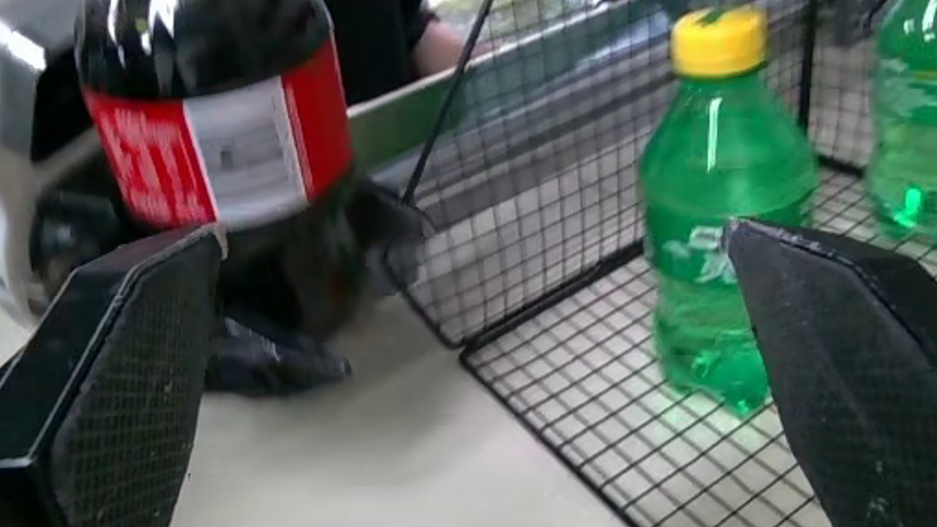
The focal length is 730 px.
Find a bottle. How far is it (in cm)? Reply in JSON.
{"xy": [727, 156], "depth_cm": 25.3}
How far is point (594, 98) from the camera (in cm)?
47.5
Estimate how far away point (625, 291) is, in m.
0.368
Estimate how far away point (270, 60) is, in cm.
17.3
